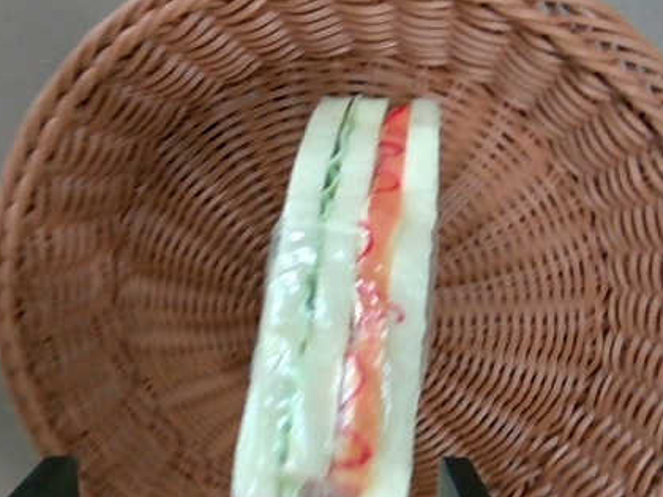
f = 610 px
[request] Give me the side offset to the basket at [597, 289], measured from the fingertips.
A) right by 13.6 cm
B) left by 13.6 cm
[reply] A)
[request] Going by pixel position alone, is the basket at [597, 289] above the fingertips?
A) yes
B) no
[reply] A)
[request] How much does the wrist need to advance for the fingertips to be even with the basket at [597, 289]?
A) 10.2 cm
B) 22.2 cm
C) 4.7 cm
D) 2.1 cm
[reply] A)
